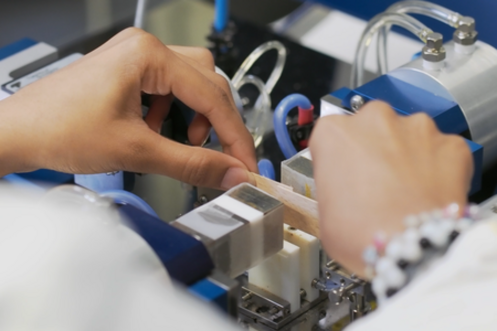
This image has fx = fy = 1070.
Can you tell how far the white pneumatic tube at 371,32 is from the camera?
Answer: 81.9 cm.
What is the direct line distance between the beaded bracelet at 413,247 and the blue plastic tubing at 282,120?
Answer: 25.4 cm.
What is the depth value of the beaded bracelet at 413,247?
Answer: 51.7 cm.
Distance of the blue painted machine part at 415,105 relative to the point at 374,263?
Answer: 19.4 cm.
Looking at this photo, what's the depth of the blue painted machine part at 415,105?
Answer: 69.5 cm.
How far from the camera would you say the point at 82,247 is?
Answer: 49.7 cm.
